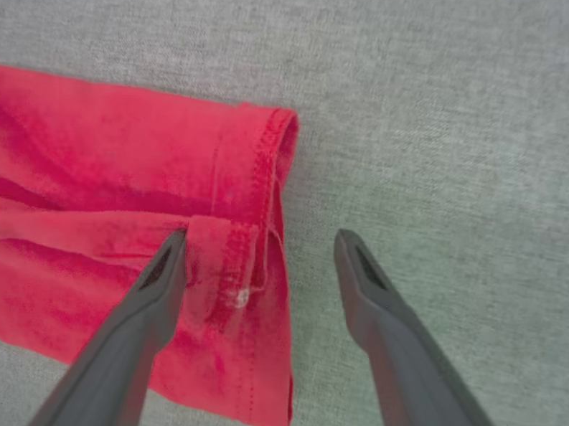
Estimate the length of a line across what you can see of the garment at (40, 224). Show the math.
Real size: about 11.4 cm
Edges: (18, 345), (69, 78)
Size in the image = sqrt((69 - 18)^2 + (345 - 78)^2) = 272 px
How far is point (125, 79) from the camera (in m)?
0.143
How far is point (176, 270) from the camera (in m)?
0.090
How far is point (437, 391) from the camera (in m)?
0.060
